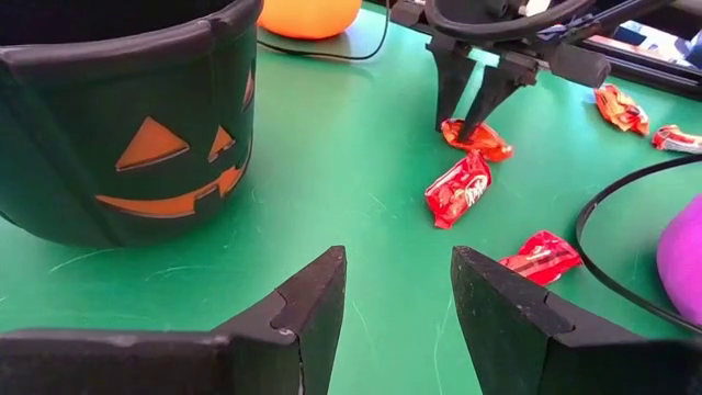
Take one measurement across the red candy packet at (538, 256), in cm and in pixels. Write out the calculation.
True span: about 3.1 cm
Edges: (527, 241), (555, 279)
Span in pixels = sqrt((555 - 527)^2 + (279 - 241)^2) = 47 px
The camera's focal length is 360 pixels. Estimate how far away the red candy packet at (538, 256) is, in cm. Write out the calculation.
Depth = focal length * true span / span in pixels = 360 * 3.1 / 47 = 23.7 cm
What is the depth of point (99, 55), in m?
0.11
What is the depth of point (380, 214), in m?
0.27
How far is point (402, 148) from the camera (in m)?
0.33
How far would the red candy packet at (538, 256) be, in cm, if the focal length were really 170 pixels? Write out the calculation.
Depth = focal length * true span / span in pixels = 170 * 3.1 / 47 = 11.2 cm
